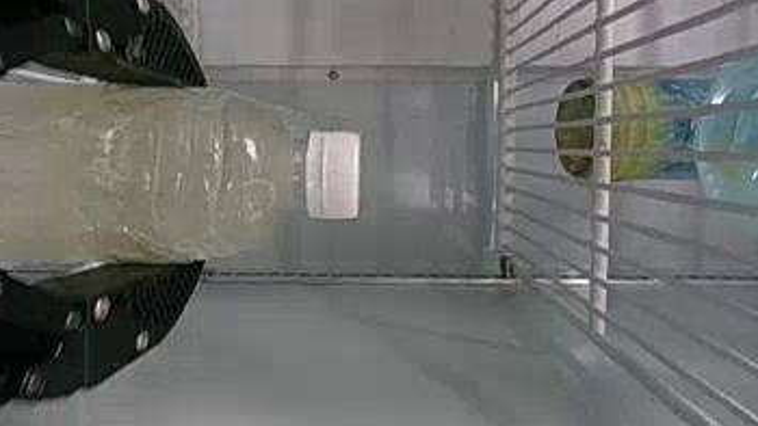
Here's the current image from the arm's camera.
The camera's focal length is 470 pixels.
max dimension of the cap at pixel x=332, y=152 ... 0.03 meters.
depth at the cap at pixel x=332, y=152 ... 0.16 meters.
